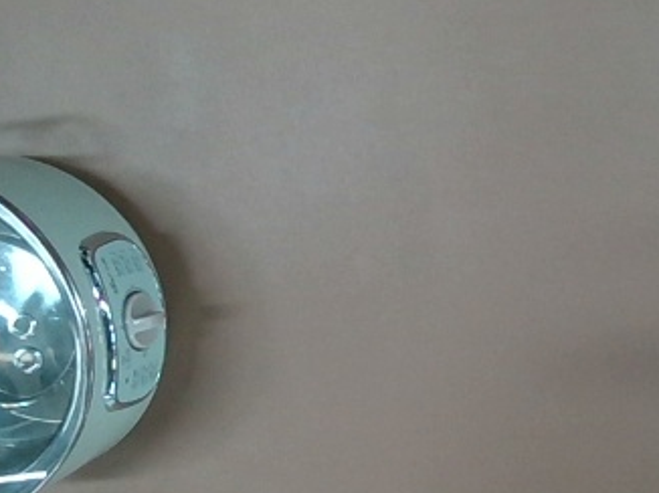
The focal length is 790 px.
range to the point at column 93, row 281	54.5 cm
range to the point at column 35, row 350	55.8 cm
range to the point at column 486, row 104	58.6 cm
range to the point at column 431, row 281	60.6 cm
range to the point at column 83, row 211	59.0 cm
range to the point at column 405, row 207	60.5 cm
